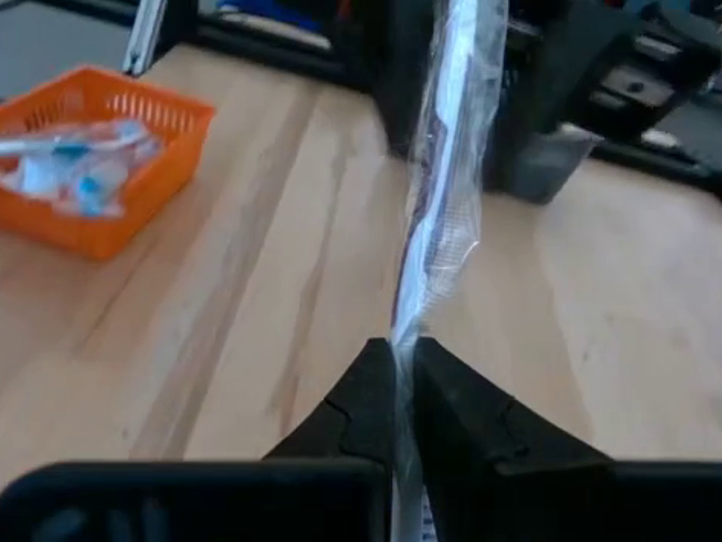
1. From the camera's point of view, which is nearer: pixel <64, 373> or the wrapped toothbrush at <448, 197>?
wrapped toothbrush at <448, 197>
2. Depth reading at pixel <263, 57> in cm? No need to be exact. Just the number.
60
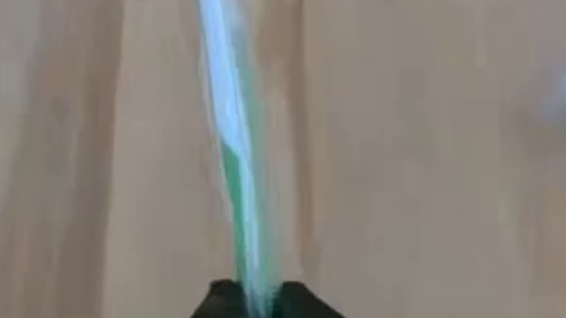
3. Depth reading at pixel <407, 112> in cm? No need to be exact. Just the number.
16
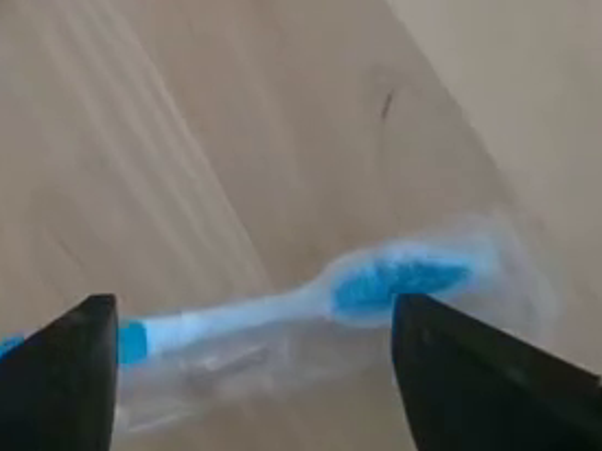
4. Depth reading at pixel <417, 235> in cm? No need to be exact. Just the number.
14
